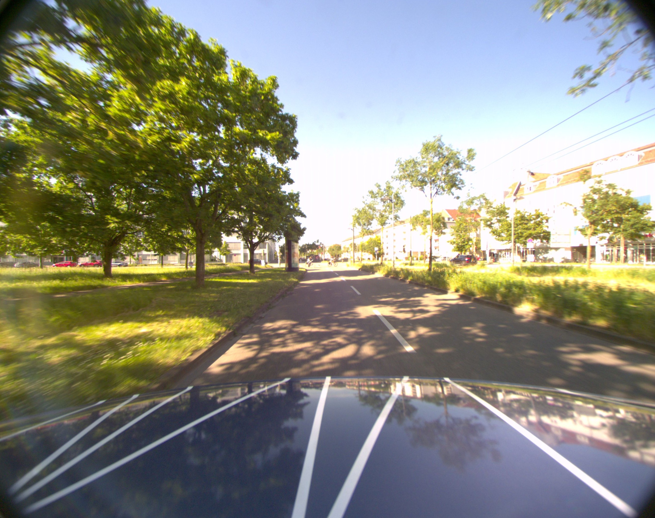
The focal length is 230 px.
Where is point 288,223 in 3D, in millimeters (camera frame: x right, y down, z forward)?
(-3674, -3490, 21032)

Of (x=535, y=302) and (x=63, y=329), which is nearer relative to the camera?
(x=63, y=329)

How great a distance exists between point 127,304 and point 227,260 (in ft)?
226

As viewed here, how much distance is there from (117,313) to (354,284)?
10.8 metres

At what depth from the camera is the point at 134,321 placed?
558 cm

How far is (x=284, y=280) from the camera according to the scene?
603 inches

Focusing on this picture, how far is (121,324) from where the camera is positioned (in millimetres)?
5408

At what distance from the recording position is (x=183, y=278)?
1799 centimetres

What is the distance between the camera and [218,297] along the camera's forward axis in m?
9.01

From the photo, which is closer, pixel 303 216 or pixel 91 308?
pixel 91 308

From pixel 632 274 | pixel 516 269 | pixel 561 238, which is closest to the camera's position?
pixel 632 274

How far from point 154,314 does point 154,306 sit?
1116 mm

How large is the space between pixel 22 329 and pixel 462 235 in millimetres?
56535

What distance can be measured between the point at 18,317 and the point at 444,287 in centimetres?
1212

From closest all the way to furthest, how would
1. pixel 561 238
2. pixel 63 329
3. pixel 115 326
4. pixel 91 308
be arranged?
pixel 63 329 → pixel 115 326 → pixel 91 308 → pixel 561 238

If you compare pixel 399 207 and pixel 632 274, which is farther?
pixel 399 207

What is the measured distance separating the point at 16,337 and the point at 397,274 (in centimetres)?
1549

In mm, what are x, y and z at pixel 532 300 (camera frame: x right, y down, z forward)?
(5055, 955, 5695)

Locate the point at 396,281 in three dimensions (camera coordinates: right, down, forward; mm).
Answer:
(4318, 1301, 14693)

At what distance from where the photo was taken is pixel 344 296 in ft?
32.5

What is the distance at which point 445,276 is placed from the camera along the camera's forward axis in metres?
10.3

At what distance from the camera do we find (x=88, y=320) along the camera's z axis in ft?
16.8

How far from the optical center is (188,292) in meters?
10.1
